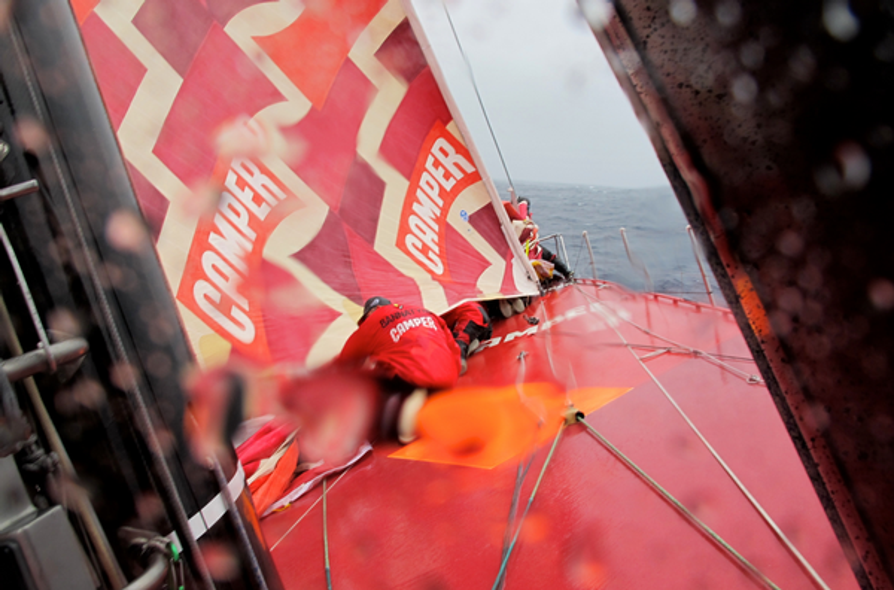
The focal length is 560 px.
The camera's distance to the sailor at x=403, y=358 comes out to 3.21 meters.
